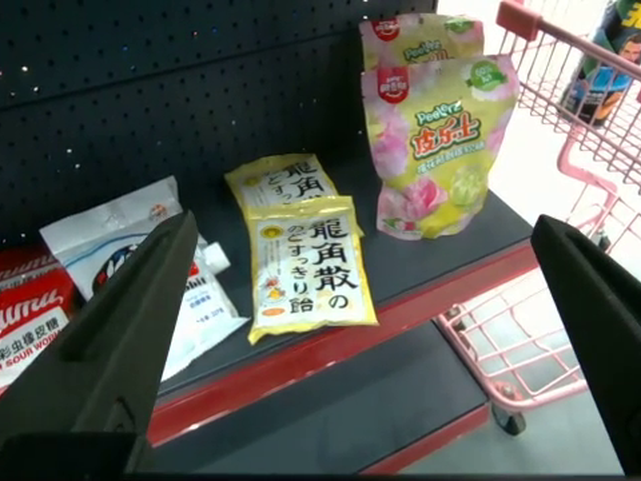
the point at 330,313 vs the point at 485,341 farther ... point at 485,341
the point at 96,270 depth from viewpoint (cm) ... 46
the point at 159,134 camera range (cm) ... 55
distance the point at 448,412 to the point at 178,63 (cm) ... 71
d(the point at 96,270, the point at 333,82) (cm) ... 38
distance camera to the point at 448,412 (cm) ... 79
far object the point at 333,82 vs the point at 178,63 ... point at 333,82
